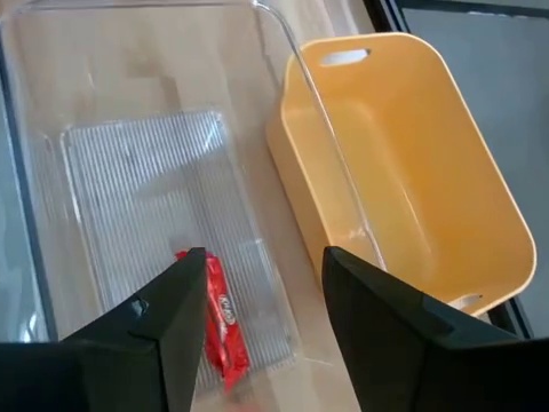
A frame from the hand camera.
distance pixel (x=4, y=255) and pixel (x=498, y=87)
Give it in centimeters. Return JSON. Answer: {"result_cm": 222.4}
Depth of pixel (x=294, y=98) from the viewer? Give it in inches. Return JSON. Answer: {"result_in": 12.2}
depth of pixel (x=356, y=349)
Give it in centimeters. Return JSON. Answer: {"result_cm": 8.8}
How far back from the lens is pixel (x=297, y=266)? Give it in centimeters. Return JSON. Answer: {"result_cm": 29.0}
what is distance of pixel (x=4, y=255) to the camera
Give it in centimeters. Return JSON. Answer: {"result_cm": 21.2}
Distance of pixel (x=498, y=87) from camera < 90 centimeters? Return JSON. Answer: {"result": false}
